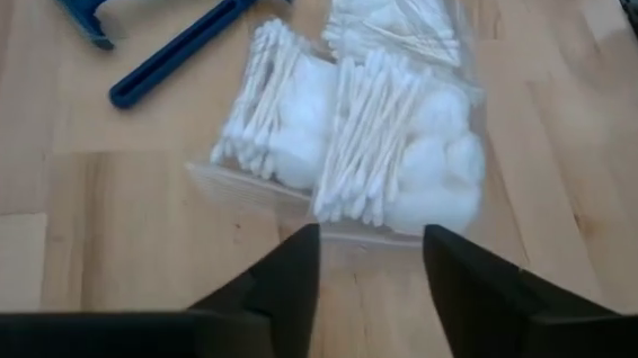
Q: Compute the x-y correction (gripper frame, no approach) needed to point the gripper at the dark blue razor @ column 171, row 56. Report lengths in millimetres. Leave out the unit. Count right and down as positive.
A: -93, -52
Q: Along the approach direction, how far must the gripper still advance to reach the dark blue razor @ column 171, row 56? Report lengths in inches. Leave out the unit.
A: 3.6
